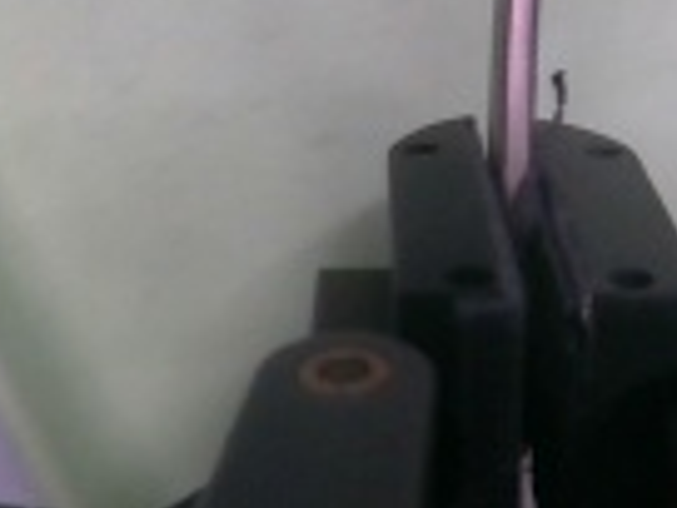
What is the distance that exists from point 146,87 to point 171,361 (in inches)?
1.07

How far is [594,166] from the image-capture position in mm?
94

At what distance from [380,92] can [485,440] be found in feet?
0.139

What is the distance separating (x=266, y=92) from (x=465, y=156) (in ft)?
0.078

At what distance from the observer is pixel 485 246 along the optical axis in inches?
3.37

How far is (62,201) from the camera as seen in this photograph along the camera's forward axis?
0.109 m

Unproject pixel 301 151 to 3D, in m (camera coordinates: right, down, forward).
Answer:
(-0.004, -0.010, 0.111)

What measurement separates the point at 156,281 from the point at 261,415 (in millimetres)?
40

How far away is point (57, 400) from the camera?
10.7 cm

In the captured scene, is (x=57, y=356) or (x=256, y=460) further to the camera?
(x=57, y=356)

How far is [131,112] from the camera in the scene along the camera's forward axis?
10.9 centimetres

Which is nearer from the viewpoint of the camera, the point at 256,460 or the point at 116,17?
the point at 256,460

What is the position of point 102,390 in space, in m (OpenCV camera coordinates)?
(-0.023, 0.014, 0.109)

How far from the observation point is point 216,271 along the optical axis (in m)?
0.111

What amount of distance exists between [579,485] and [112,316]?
0.051 m

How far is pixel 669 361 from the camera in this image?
0.258ft

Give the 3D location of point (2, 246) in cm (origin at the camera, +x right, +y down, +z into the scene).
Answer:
(-3.2, -0.1, 10.6)

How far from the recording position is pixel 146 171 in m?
0.109

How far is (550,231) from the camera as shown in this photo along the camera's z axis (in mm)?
88
